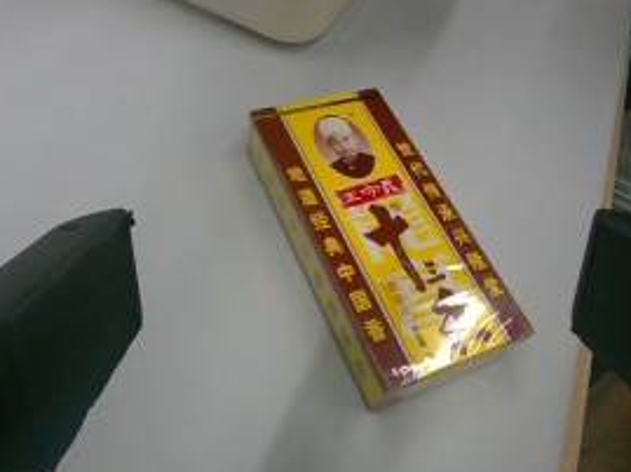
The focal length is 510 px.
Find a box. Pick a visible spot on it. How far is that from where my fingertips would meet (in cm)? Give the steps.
Where the fingertips would meet: at (368, 265), depth ≈ 11.2 cm
Box: at (418, 306), depth ≈ 16.9 cm
Ahead = object depth - fingertip depth = 16.9 - 11.2 = 5.7 cm
Right of the fingertips ≈ 2.2 cm
Down from the fingertips ≈ 1.4 cm
Straight-line distance = sqrt(ahead^2 + right^2 + down^2) = sqrt(5.7^2 + 2.2^2 + 1.4^2) = 6.3 cm
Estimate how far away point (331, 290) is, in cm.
17.1
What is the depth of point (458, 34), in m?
0.295
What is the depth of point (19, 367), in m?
0.063
